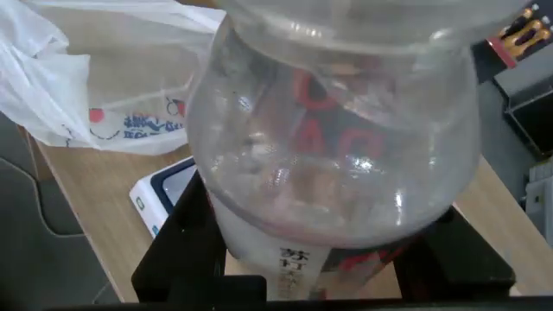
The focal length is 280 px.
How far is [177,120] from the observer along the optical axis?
48.3cm
